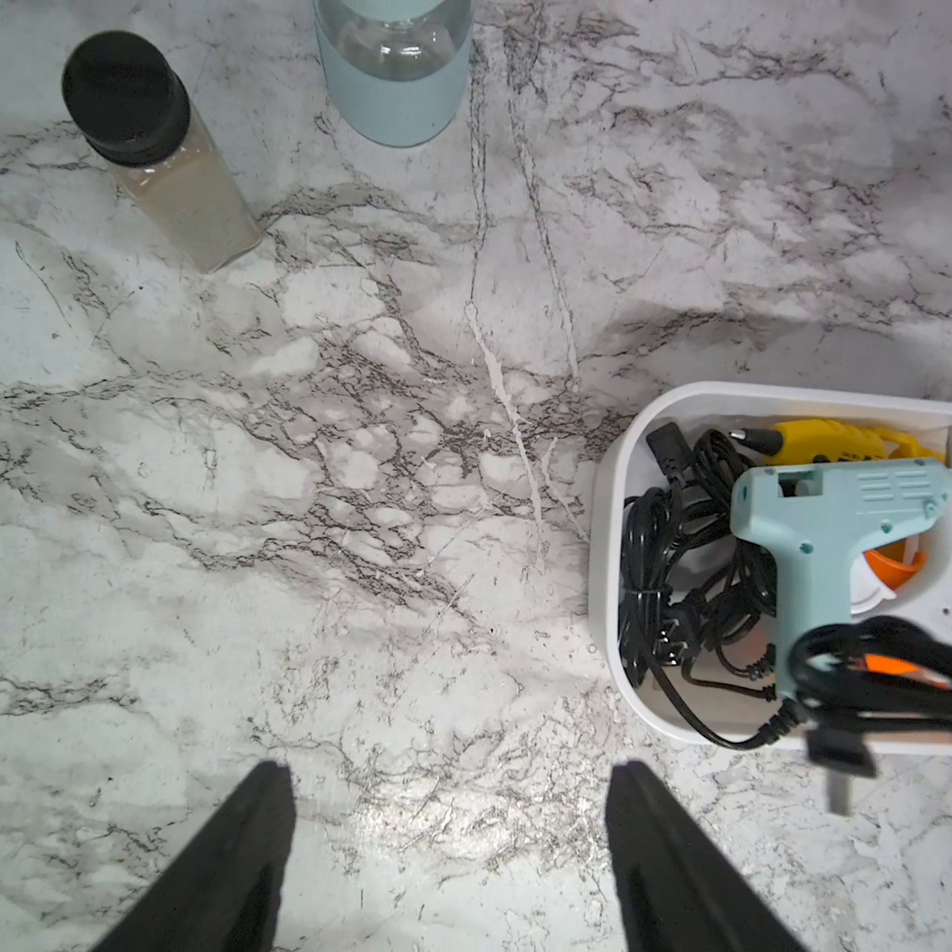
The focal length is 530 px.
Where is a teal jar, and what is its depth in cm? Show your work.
Pixel: (395, 47)
Edges: (325, 73), (469, 73)
Size in pixels = 469 − 325 = 144 px
Actual size ≈ 7.4 cm
Distance from the camera = focal length × actual size ÷ size in pixels = 530 × 7.4 ÷ 144 = 27.2 cm
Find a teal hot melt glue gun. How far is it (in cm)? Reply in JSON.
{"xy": [818, 513], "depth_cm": 24.8}
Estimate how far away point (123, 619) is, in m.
0.295
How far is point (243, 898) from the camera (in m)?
0.074
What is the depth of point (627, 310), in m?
0.320
